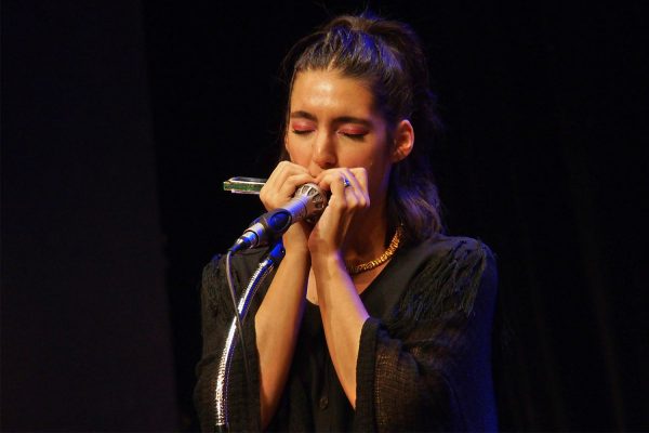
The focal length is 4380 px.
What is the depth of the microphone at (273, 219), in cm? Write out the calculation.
Opposite edges: (231, 254), (320, 189)
Real size parallel to the image plane ≈ 13.4 cm
Size in the image = √((320 − 231)² + (254 − 189)²) = 110 px
Distance = focal length × real size ÷ size in the image = 4380 × 13.4 ÷ 110 = 533.6 cm
